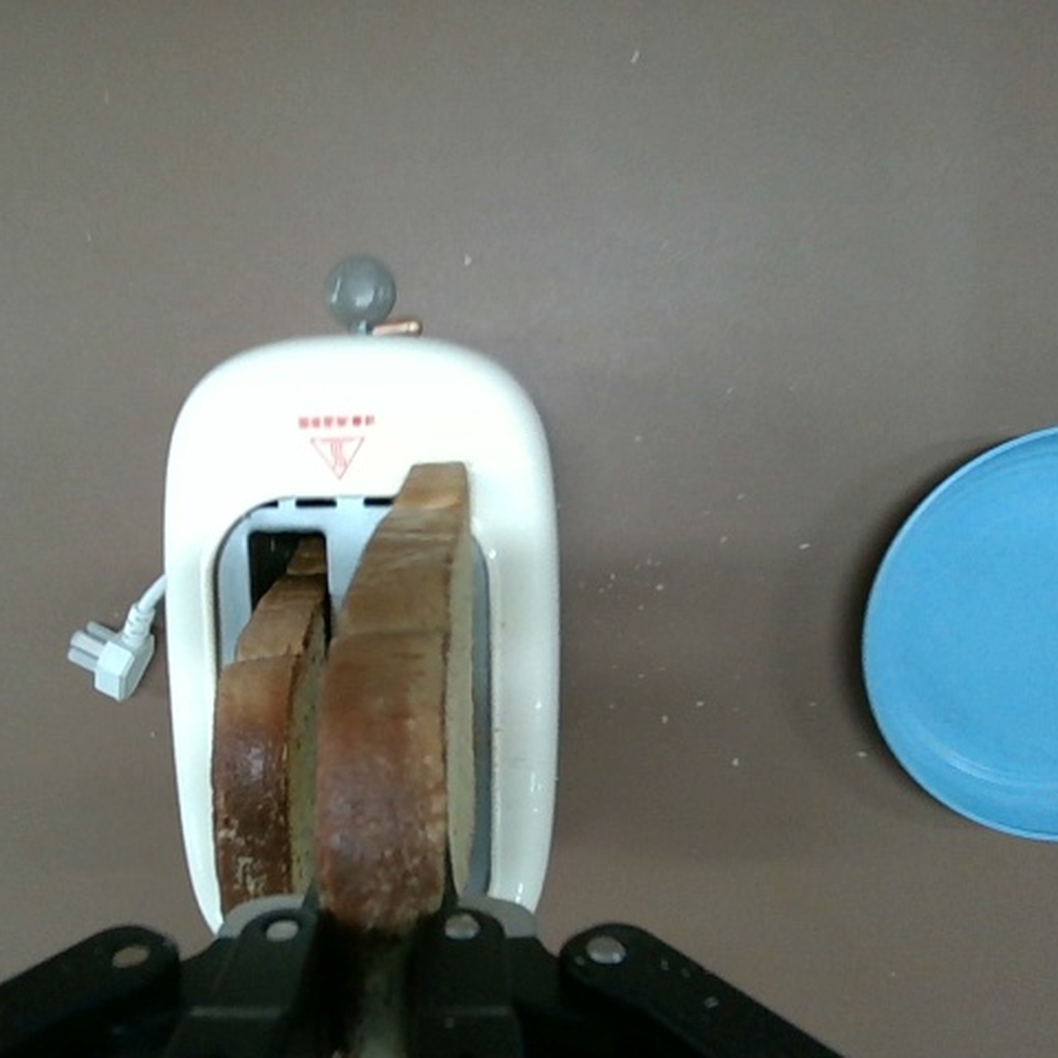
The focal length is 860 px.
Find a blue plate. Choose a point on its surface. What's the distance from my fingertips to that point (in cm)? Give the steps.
Where the fingertips would meet: at (390, 861), depth ≈ 16.4 cm
Blue plate: at (1001, 633), depth ≈ 41.0 cm
Ahead = object depth - fingertip depth = 41.0 - 16.4 = 24.6 cm
Right of the fingertips ≈ 28.0 cm
Down from the fingertips ≈ -1.6 cm
Distance = √(ahead² + right² + down²) = √(24.6² + 28.0² + (-1.6)²) = 37.3 cm
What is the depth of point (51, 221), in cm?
42.6
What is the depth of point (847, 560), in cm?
41.8
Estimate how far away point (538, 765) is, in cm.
28.2
